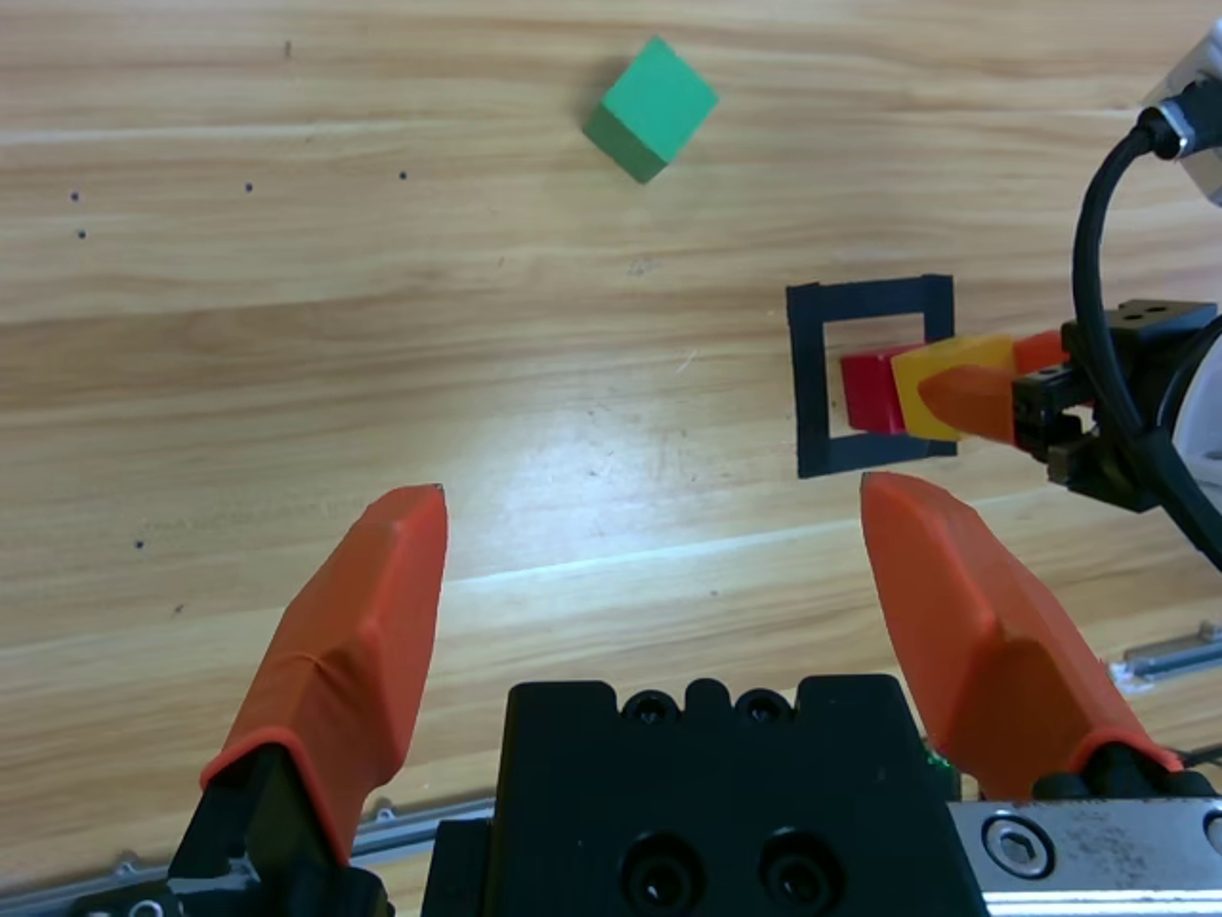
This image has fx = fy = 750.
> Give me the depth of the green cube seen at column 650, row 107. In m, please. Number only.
0.328
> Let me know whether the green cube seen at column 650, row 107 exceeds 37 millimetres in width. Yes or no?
Yes.
